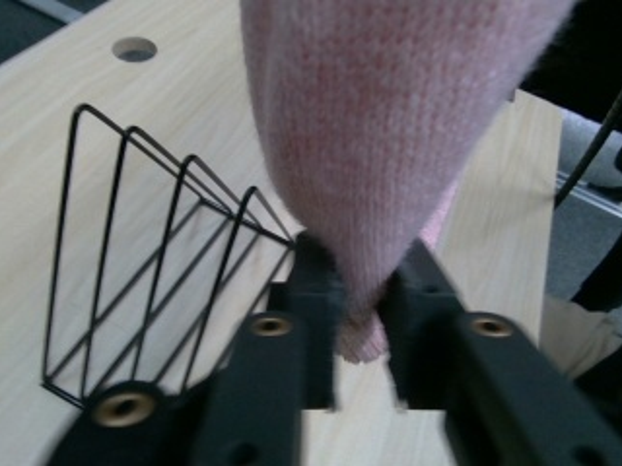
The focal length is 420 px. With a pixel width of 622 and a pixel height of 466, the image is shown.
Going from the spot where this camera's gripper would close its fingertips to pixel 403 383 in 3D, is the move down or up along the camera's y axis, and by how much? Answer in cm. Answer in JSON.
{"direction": "down", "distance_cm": 2.2}

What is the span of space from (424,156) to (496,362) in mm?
35

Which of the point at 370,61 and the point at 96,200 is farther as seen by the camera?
the point at 96,200

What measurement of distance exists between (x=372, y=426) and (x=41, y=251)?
297 mm

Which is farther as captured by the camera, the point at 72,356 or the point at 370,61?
the point at 72,356

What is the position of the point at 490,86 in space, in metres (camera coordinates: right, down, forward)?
(0.028, -0.023, 0.065)

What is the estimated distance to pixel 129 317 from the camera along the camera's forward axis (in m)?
0.327

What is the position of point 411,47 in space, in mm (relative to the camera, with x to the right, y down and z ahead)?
(15, -27, 61)

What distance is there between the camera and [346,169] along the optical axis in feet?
0.253

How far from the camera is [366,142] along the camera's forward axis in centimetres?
7.2

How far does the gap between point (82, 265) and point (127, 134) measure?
192mm

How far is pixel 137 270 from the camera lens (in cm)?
34.9

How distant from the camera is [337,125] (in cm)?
7.2

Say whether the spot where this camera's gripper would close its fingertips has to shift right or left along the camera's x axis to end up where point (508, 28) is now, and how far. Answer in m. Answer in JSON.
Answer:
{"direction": "right", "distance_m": 0.017}

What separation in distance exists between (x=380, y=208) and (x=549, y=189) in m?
0.488

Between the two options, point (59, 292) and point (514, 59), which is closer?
point (514, 59)

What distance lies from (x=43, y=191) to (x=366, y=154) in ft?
1.279

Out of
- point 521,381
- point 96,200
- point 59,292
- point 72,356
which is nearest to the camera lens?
point 521,381

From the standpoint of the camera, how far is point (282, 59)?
7.0 centimetres

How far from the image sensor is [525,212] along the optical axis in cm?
46.1

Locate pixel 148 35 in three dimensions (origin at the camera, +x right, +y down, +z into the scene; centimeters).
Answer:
(-19.8, -24.1, 51.5)

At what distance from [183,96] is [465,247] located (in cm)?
34.3

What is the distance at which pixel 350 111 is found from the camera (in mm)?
70

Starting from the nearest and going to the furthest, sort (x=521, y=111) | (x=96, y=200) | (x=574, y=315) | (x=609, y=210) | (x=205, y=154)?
(x=96, y=200) → (x=205, y=154) → (x=574, y=315) → (x=521, y=111) → (x=609, y=210)

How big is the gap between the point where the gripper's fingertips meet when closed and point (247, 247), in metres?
0.271

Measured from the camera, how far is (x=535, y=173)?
0.499 metres

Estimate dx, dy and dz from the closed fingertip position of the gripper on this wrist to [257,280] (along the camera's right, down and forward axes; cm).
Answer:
(-5.7, 3.3, 24.9)
